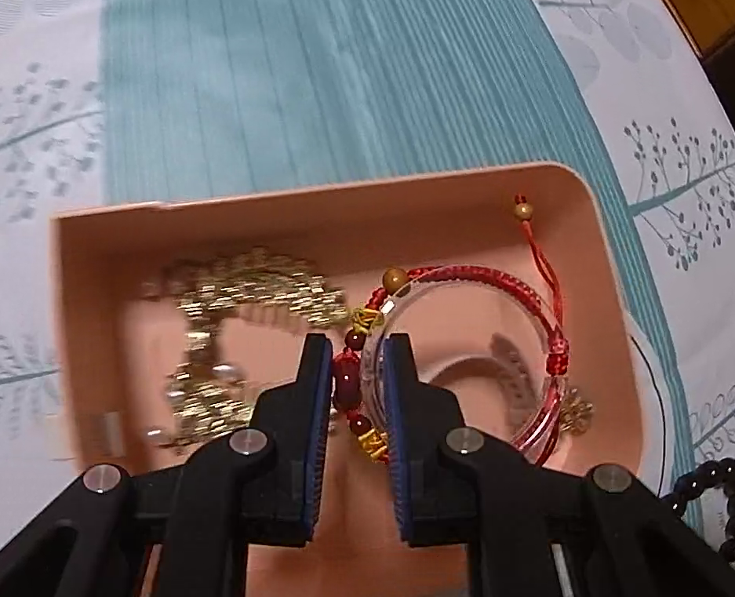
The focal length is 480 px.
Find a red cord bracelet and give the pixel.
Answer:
[478,289]

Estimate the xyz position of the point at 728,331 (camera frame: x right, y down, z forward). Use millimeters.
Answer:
(219, 30, 235)

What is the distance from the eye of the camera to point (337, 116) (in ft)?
0.685

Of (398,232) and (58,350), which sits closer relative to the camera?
(58,350)

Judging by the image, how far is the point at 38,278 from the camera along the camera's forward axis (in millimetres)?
172

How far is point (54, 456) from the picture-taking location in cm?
16.3

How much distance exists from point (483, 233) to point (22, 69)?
0.804 feet

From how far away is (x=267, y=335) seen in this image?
7.30 inches

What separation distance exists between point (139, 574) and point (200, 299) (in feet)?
0.411

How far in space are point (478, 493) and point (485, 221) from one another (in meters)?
0.150

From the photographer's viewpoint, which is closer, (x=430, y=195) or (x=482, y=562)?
(x=482, y=562)

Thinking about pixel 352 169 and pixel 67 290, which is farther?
pixel 352 169

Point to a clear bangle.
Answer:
[537,420]

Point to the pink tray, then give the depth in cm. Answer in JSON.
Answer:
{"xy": [592, 225], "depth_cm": 17.2}

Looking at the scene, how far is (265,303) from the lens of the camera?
185mm

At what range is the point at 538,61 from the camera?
0.236 meters

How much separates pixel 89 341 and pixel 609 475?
159mm

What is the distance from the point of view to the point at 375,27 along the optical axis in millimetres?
220

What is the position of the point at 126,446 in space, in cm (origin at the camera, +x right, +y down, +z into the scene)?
(-8.9, 5.9, 16.2)

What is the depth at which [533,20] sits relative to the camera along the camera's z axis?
0.241 m
